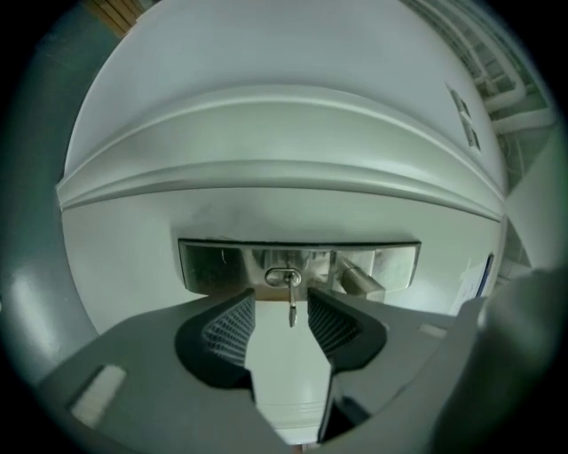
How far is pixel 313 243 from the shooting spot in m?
0.135

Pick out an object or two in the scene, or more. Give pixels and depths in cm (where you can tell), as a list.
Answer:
- door handle (359,281): 10.6 cm
- key (291,307)
- metal lock plate (213,267): 11.9 cm

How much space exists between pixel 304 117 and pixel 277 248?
5.26 inches

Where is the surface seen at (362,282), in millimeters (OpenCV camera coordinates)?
(72, 50, 104)

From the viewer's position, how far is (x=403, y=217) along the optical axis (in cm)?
13.4

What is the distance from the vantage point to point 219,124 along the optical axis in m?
0.114

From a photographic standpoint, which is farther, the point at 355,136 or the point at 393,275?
the point at 393,275

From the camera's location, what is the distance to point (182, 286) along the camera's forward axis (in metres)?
0.141

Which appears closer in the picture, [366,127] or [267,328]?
[366,127]

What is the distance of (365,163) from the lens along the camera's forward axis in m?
0.121

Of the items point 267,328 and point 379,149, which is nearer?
point 379,149

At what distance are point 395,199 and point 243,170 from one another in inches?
6.95

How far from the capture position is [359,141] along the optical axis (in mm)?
113

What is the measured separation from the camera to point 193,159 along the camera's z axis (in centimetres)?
12.0

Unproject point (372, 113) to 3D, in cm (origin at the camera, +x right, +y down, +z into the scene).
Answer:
(10.1, -12.6, 10.6)

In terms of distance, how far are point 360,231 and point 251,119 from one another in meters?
0.166

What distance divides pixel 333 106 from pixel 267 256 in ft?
0.544

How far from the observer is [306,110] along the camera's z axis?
111 millimetres
